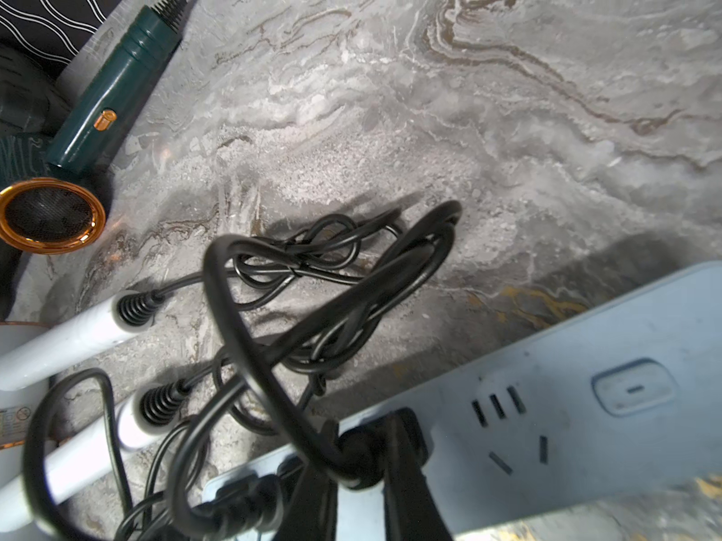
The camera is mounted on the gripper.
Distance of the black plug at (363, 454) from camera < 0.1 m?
yes
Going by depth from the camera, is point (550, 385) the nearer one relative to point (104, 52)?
yes
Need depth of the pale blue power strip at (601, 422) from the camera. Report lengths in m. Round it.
0.08 m
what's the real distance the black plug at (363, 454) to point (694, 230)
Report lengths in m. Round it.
0.13 m
